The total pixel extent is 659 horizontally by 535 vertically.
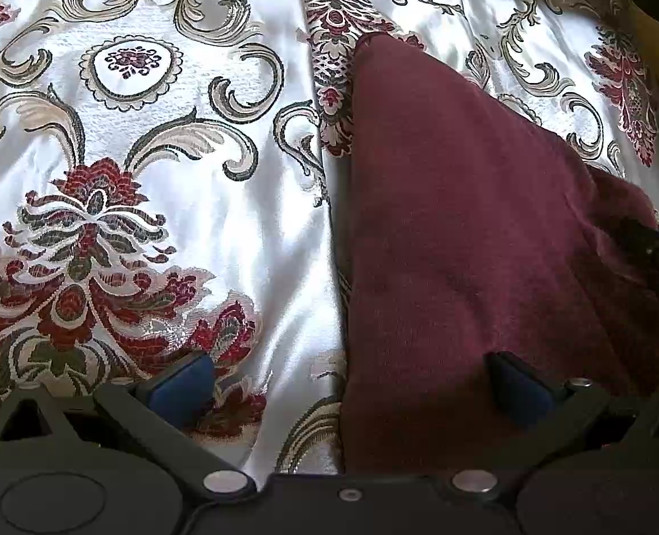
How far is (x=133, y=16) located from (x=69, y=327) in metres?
0.227

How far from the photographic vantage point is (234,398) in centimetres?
15.3

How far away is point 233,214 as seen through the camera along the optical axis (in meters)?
0.201

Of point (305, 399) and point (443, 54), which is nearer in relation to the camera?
point (305, 399)

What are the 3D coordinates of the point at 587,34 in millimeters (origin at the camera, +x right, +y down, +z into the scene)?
(286, -262, 363)

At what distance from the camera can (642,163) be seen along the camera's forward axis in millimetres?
364

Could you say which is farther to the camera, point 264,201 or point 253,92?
point 253,92

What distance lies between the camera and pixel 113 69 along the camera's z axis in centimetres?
20.5

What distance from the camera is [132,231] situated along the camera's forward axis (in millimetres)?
176

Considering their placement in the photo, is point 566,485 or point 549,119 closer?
point 566,485

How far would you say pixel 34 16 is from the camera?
0.203 m

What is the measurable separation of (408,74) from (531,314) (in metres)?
0.151

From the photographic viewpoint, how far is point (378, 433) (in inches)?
5.51

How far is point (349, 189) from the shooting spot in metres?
0.230

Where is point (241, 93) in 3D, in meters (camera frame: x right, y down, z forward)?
(-0.054, -0.103, 0.237)

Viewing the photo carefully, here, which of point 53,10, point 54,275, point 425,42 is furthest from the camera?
point 425,42

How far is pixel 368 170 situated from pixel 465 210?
0.050m

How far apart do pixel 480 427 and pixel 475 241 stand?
3.12 inches

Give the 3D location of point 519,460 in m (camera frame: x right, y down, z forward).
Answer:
(0.033, 0.035, 0.065)

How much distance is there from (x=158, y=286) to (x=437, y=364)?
113 millimetres

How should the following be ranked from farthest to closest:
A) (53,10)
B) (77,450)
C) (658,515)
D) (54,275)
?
(53,10)
(54,275)
(77,450)
(658,515)

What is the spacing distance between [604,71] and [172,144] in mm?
423

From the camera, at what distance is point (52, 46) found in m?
0.196
